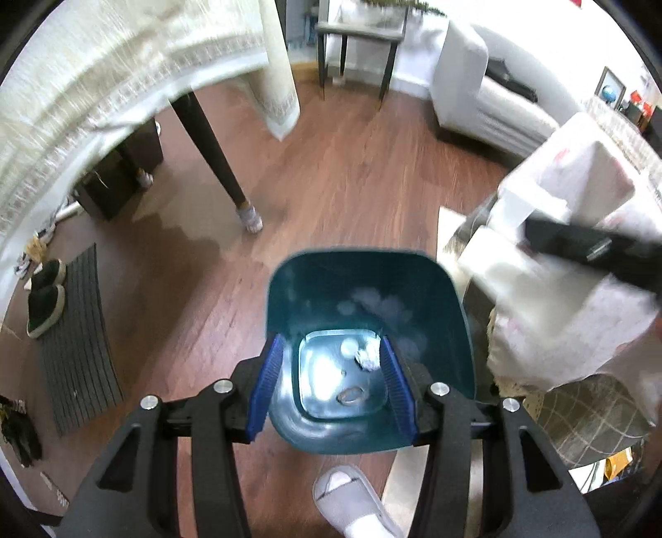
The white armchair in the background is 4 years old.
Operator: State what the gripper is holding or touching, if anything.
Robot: The gripper doesn't appear to be holding anything.
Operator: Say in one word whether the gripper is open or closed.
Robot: Open
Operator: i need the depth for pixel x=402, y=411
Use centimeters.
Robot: about 7.7 cm
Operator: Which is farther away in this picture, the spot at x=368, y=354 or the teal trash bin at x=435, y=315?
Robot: the spot at x=368, y=354
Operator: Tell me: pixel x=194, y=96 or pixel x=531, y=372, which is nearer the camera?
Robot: pixel x=531, y=372
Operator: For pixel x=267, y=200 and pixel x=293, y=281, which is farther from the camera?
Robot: pixel x=267, y=200
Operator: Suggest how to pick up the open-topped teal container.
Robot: Grip its rim and keep it upright
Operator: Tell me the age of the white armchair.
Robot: 4 years
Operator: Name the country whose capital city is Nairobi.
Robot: Kenya
